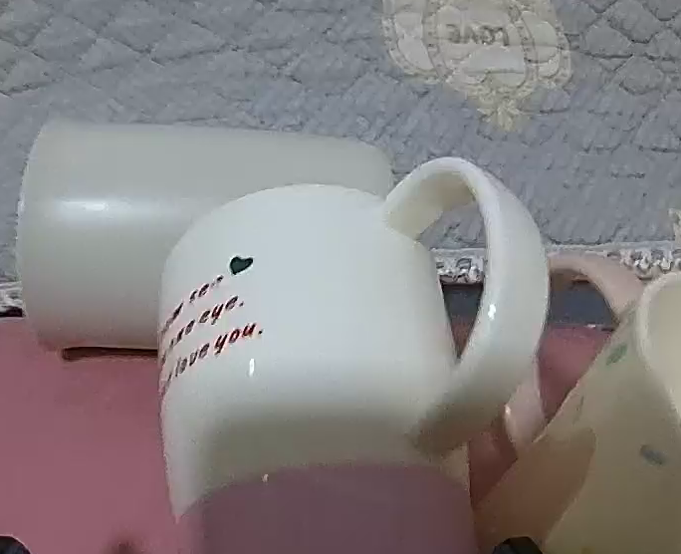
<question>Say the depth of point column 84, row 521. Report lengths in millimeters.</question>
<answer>150</answer>
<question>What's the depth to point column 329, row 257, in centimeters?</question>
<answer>12.9</answer>
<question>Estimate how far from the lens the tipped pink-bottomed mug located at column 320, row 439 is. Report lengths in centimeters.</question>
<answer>10.5</answer>
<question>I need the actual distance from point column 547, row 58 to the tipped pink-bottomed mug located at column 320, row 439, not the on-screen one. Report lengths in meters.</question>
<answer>0.232</answer>
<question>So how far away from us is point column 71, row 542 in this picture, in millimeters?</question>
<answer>144</answer>
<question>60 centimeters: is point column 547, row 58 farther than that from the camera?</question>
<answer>No.</answer>
